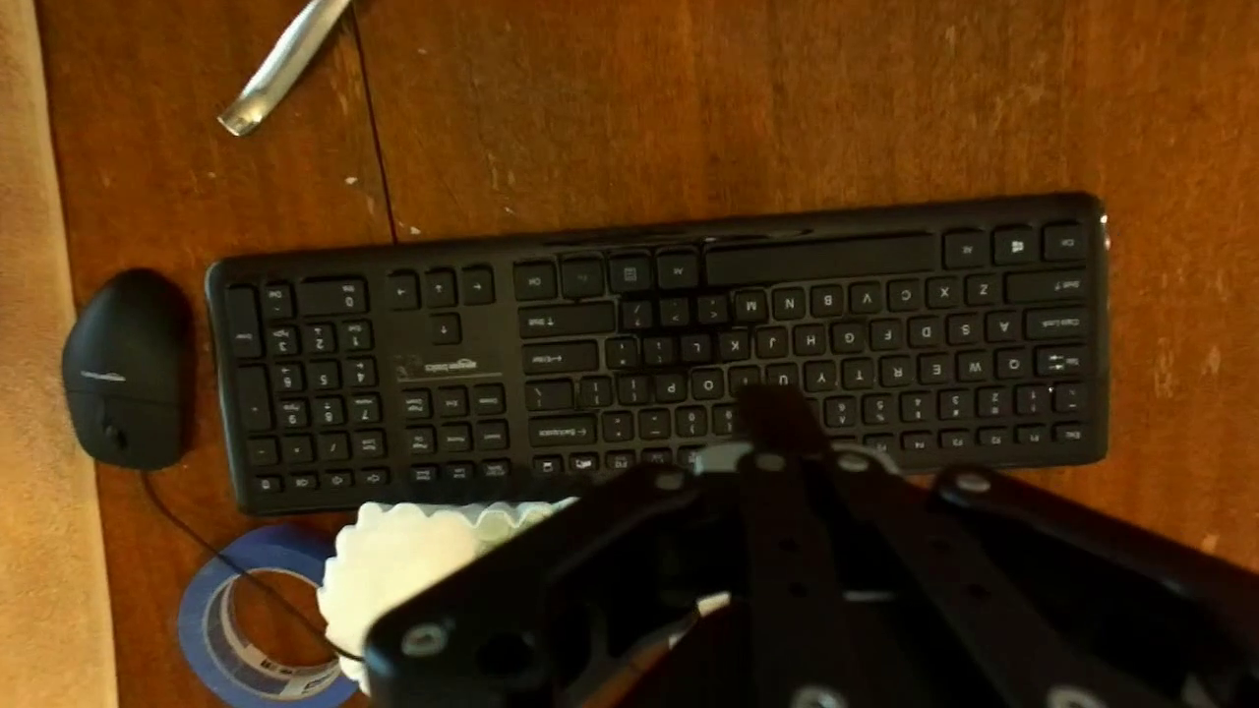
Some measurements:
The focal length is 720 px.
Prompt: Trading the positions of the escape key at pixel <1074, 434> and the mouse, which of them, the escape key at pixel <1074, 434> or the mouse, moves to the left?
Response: the escape key

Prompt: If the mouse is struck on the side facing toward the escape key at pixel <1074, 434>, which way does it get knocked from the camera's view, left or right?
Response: left

